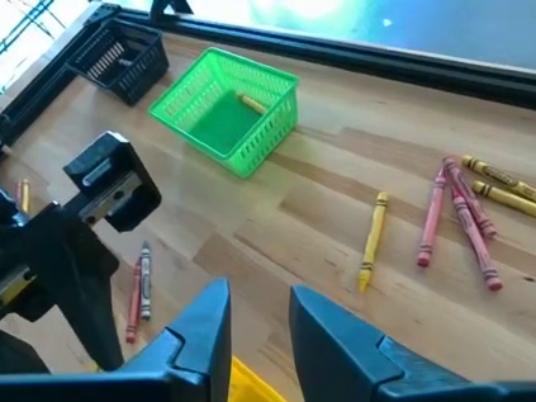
Assuming the fingertips can cover 10 centimeters in a straight line, is the yellow bin at x=255, y=401 too far for them to reach?
A: Yes B: No
Answer: A
With the wrist camera held in place, toward which side should the thin red crayon at x=478, y=242 be moved to centre it horizontally in the image?
A: right B: left
Answer: B
The green bin at x=210, y=122 or the yellow crayon at x=522, y=204: which is closer to the fingertips of the gripper?
A: the green bin B: the yellow crayon
Answer: B
As seen in the frame, should the yellow bin at x=255, y=401 be carried up or down to reach the thin red crayon at x=478, y=242?
A: down B: up
Answer: B
Which is it for the green bin at x=210, y=122 to reach the thin red crayon at x=478, y=242: farther from the camera, or closer to it?
A: farther B: closer
Answer: B
